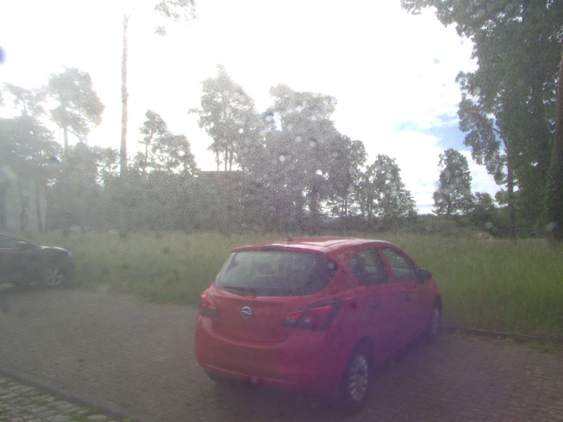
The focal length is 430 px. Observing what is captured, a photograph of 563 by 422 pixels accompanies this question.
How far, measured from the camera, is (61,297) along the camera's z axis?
10.1 meters

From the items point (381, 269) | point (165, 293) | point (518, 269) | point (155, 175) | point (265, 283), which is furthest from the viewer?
point (155, 175)

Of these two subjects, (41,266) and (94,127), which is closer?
(41,266)

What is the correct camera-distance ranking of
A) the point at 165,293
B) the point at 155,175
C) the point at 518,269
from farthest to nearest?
1. the point at 155,175
2. the point at 165,293
3. the point at 518,269

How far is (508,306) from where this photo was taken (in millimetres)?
6467

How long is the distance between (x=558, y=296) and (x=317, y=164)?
54536mm

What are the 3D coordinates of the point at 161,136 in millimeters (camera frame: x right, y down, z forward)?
(-20710, -12500, 77142)

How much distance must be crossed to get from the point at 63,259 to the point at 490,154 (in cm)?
4228

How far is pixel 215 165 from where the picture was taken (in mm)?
57104

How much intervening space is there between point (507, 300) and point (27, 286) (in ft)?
39.5

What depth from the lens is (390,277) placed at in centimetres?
454

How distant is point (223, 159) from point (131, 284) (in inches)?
1859

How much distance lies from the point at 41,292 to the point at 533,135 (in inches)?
976

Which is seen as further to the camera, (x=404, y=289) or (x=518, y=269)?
(x=518, y=269)

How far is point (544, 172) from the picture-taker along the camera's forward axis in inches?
1006

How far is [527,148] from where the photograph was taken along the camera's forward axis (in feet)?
82.1

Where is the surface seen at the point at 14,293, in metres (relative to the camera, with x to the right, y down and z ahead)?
(-6.46, 1.94, 10.96)

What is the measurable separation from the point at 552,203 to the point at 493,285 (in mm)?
17795

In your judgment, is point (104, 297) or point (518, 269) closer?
point (518, 269)

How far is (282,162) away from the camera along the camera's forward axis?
59799 millimetres

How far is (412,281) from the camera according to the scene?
16.8 ft

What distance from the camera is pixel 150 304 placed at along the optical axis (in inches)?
364

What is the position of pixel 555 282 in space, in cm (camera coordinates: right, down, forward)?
(442, 111, 651)
